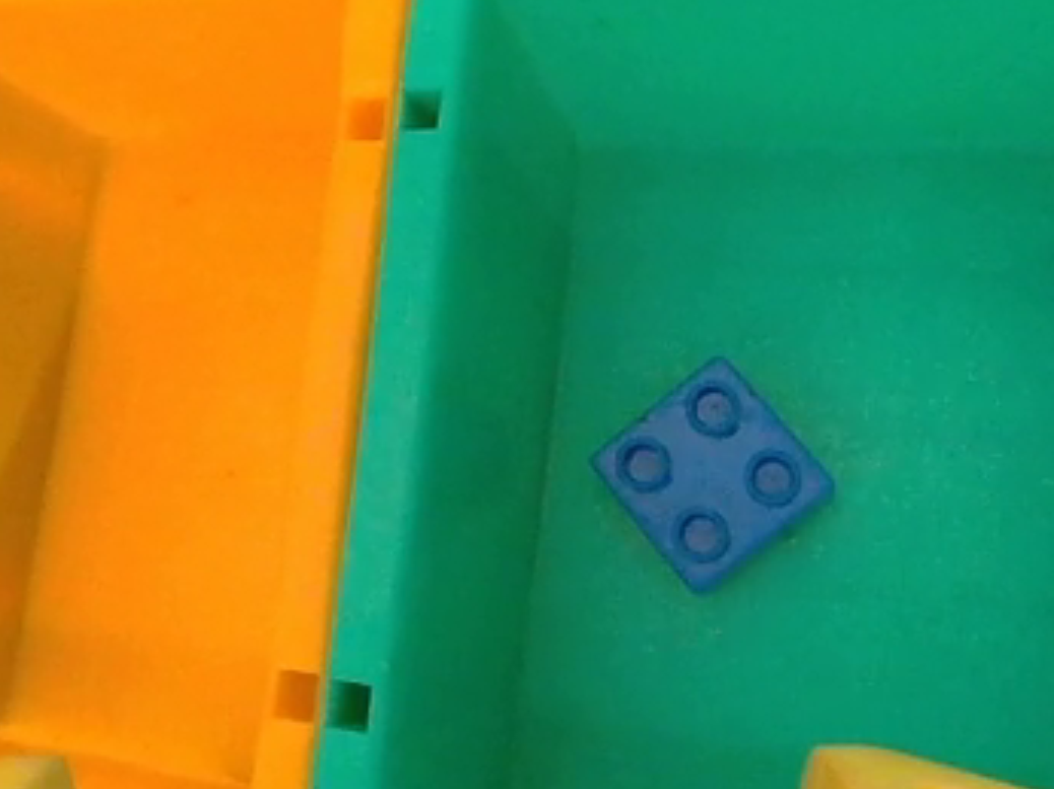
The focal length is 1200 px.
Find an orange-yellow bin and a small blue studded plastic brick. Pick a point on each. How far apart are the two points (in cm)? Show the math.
Orange-yellow bin: at (41, 498), depth: about 28.2 cm
Small blue studded plastic brick: at (711, 473), depth: about 21.4 cm
Difference across the image: about 14.2 cm
Depth difference = 28.2 - 21.4 = 6.8 cm
Total distance = sqrt(difference across the image^2 + depth difference^2) = sqrt(14.2^2 + 6.8^2) = 15.7 cm
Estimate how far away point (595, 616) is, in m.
0.235
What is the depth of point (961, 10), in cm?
17.7
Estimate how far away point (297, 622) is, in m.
0.177
